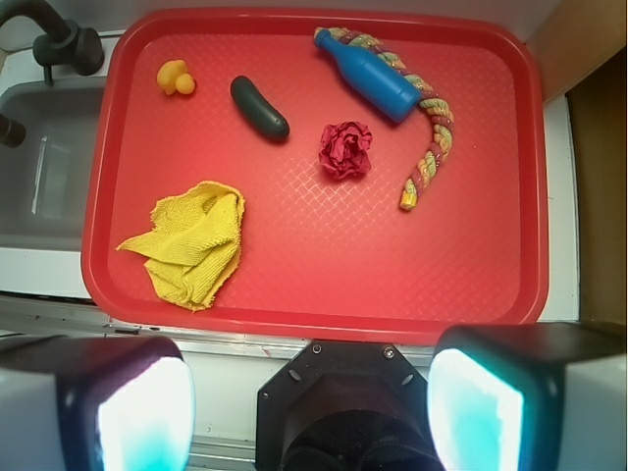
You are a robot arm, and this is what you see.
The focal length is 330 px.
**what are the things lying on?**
a red plastic tray

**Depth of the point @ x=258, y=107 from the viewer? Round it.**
29 cm from the camera.

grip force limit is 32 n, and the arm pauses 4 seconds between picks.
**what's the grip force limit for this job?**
the grip force limit is 32 n.

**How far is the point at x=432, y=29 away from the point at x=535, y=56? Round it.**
11 cm

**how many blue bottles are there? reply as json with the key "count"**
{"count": 1}

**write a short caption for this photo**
a robot gripper hovers over a tray holding a few toys, a cloth and a piece of rope.

